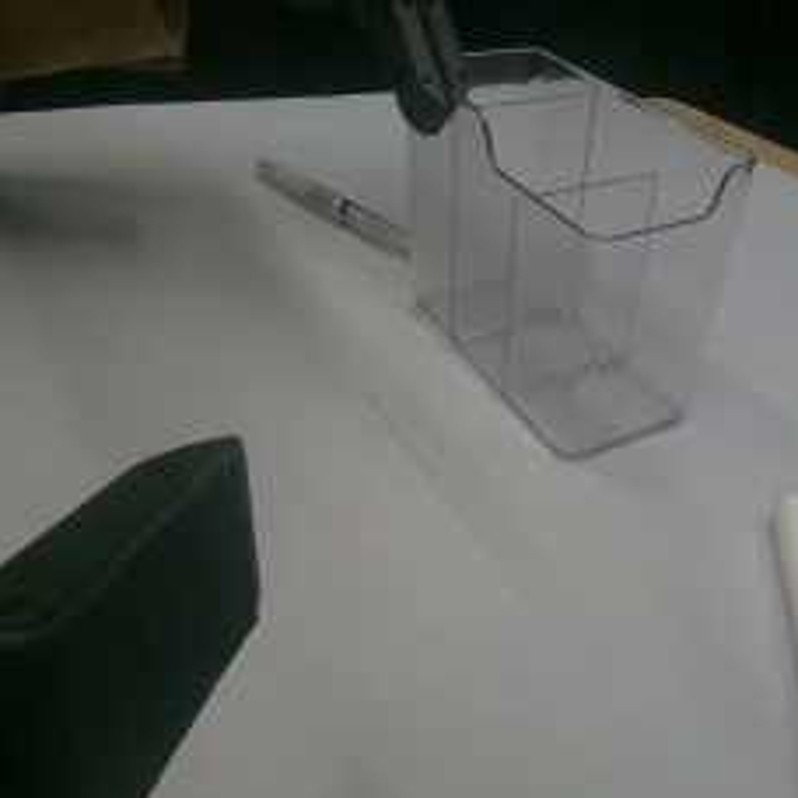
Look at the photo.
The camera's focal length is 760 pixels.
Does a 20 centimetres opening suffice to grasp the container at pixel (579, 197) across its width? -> Yes
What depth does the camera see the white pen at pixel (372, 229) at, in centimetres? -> 39.6
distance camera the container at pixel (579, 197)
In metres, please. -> 0.275
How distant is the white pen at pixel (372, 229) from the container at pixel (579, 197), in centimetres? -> 15.7
